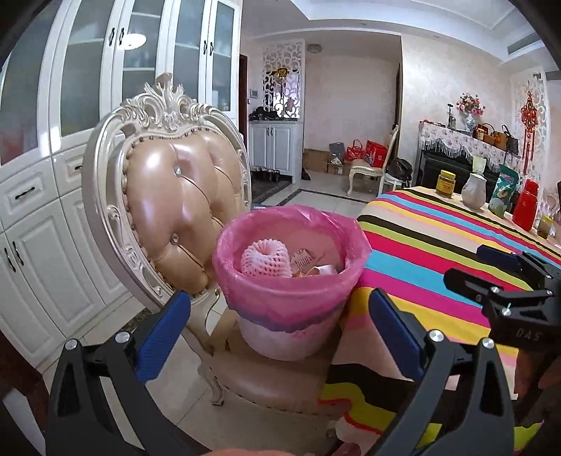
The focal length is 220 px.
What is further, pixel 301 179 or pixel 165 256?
pixel 301 179

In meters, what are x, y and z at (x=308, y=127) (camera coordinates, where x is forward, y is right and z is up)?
(3.965, 0.568, 2.078)

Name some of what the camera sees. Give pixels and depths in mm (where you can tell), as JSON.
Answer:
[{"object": "red flask", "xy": [526, 205]}, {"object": "pink bag", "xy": [291, 281], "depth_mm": 245}, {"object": "white jug", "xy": [474, 191]}, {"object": "ornate chair", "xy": [168, 196], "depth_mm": 347}, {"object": "pink foam fruit net", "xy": [265, 261]}, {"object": "snack bag", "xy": [505, 191]}]

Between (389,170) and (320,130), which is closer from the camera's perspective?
(389,170)

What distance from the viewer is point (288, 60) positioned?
2.68 metres

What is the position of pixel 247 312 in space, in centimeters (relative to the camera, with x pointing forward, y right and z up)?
(28.0, -4.4, -11.2)

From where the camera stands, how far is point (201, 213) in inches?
16.71

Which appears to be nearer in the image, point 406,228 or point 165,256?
point 165,256

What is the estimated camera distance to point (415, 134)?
215.8 centimetres

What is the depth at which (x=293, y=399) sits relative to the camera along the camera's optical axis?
0.37 metres

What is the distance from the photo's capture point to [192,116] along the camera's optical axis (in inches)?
18.45

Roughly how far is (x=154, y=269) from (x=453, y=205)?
0.98 metres

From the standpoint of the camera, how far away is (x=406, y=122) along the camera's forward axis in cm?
216.6

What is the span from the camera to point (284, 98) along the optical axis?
119.37 inches

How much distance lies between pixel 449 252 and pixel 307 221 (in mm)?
337

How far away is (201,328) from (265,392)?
211mm

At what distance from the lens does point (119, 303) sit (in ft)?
3.61

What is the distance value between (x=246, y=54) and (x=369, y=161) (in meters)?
2.51
